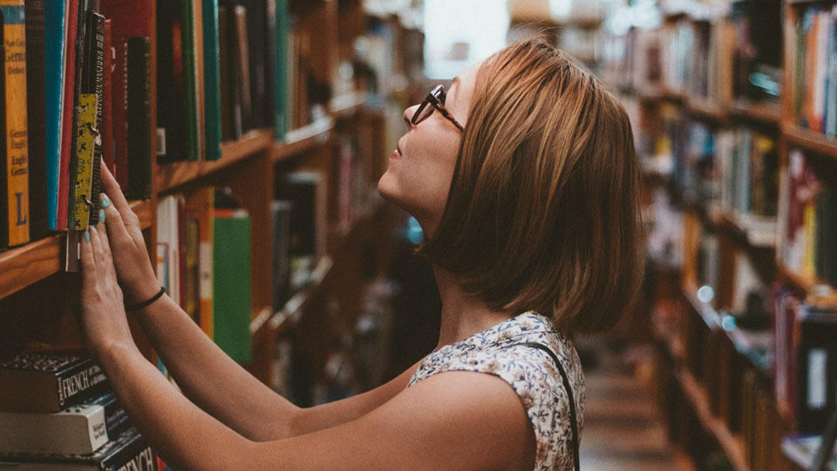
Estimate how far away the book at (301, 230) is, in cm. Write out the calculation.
Edges: (297, 170), (299, 289)
True size ≈ 36.6 cm
Apparent size = √((299 - 297)² + (289 - 170)²) = 119 px
Focal length ≈ 910 px
Depth = focal length × true size / apparent size = 910 × 36.6 / 119 = 279.9 cm
